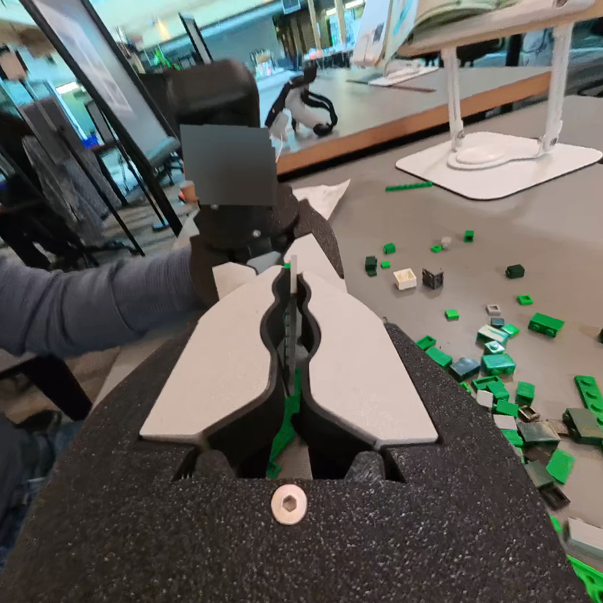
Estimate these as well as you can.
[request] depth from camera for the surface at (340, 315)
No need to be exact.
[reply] Approx. 10 cm
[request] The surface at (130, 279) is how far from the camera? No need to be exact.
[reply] Approx. 31 cm
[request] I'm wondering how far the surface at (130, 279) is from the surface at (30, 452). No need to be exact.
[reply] Approx. 26 cm
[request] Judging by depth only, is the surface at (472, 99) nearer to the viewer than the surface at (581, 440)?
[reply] Nope
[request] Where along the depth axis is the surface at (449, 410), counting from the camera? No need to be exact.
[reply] Approx. 7 cm
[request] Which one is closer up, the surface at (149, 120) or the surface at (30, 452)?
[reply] The surface at (30, 452)
